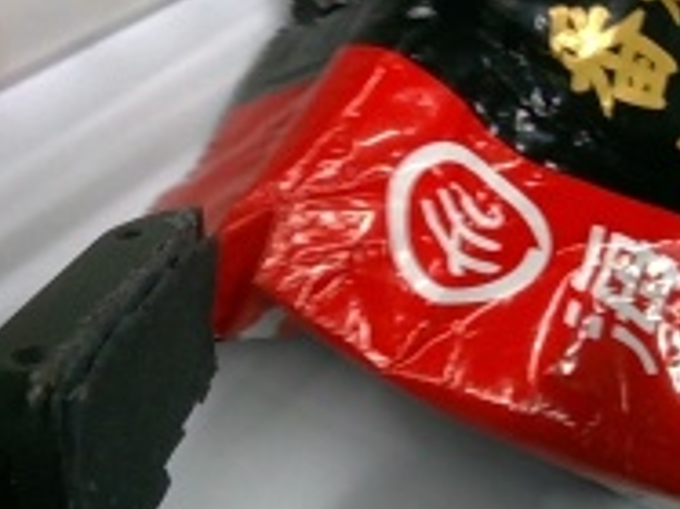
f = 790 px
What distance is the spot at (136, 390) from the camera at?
Approximately 73 millimetres.
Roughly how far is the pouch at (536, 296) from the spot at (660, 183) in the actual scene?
Looks like 32 millimetres.
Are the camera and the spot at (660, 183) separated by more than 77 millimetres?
Yes.
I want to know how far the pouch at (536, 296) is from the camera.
Roughly 100 millimetres.
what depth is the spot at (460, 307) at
Its depth is about 97 millimetres.
